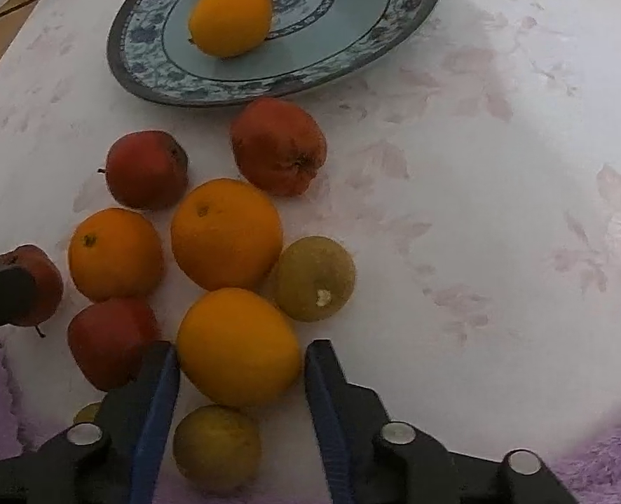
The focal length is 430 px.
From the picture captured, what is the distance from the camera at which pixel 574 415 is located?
0.107 metres

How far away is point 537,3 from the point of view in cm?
16.8

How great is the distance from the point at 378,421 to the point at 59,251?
0.155m

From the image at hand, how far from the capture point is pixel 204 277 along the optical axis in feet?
0.407

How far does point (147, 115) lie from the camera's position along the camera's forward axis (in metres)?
0.188

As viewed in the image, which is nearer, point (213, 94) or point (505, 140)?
point (505, 140)

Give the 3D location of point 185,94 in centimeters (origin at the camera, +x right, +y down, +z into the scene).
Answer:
(-5.2, -6.8, 17.0)

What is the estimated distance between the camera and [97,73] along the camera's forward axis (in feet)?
0.700

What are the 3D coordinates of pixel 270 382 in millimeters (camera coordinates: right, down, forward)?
(-10, 34, 107)

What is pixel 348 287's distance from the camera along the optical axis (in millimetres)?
123

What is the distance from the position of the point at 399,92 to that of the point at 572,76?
80mm

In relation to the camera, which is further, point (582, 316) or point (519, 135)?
point (519, 135)

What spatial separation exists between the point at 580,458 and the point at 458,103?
13.2 centimetres

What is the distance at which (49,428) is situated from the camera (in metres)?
0.132

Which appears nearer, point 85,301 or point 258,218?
point 258,218

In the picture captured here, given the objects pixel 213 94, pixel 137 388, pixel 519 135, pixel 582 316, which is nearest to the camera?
pixel 137 388

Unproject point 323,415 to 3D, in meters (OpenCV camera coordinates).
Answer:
(0.004, 0.038, 0.096)

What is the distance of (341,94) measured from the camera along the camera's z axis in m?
0.168

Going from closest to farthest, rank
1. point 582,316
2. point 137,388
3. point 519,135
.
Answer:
point 137,388 → point 582,316 → point 519,135

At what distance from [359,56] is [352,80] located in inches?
0.47

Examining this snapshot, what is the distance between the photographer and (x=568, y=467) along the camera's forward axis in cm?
9.9

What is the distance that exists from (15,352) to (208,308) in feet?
0.373

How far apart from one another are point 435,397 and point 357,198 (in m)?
0.071
